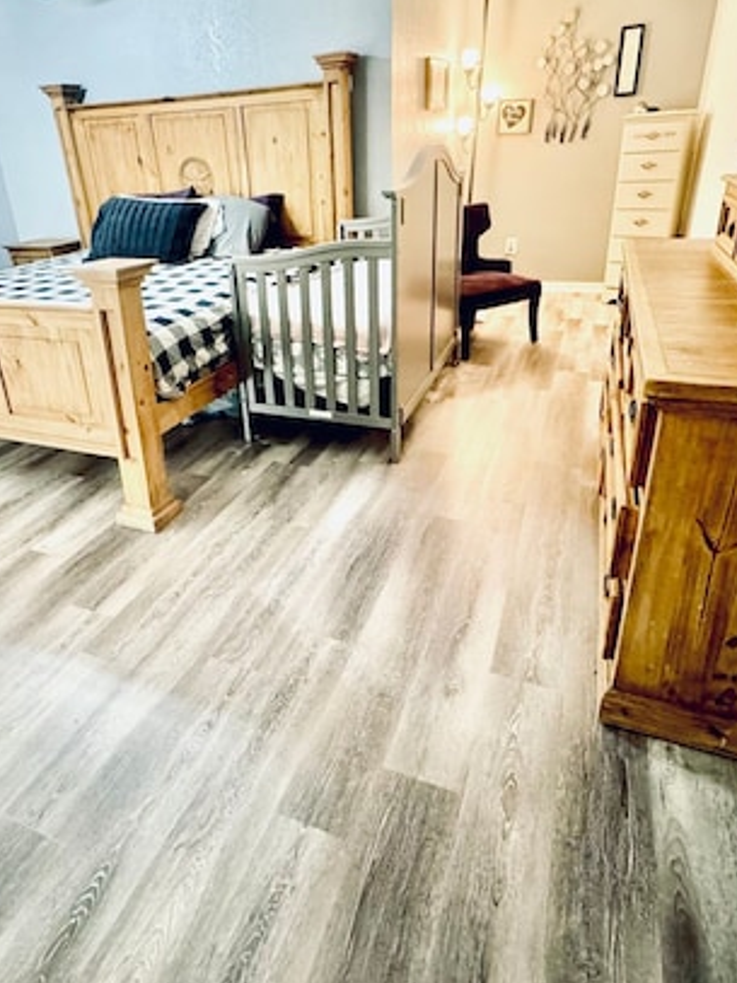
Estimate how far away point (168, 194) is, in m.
4.14
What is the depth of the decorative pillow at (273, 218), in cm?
405.9
